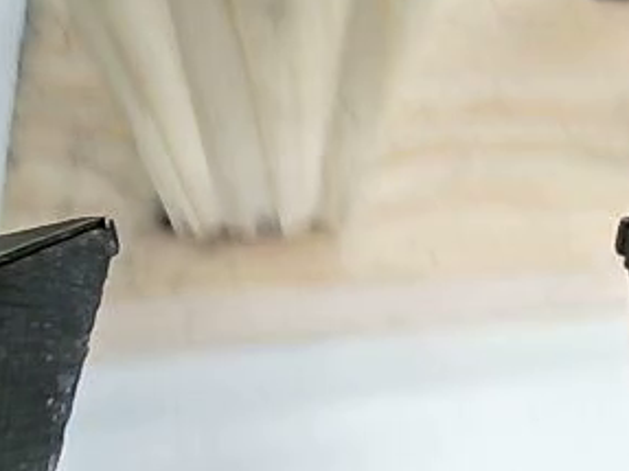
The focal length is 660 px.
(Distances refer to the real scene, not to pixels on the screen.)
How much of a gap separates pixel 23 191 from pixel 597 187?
156 mm

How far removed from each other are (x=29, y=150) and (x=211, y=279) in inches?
2.20

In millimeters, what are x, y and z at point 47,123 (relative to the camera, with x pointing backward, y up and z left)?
(-172, 28, 66)

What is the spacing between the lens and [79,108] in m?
0.18

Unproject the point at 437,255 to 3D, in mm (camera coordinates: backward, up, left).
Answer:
(-170, -5, -32)

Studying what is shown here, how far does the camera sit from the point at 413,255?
0.554 feet

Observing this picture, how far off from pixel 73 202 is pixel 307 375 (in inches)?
2.67

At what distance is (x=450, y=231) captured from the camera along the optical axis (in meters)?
0.17

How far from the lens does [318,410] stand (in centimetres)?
14.7

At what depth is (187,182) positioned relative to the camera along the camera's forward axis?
13.5 centimetres

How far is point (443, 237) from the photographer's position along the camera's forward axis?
0.569 ft

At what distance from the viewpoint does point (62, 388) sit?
0.09 m

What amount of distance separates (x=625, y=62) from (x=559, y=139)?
5.7cm

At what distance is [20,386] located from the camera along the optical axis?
7.9 centimetres

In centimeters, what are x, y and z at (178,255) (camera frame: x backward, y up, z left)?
(-15.7, -0.4, 3.1)

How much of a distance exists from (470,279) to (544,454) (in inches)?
1.75

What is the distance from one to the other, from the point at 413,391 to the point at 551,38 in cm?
14.6

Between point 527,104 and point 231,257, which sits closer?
point 231,257

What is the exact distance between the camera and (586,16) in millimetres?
241
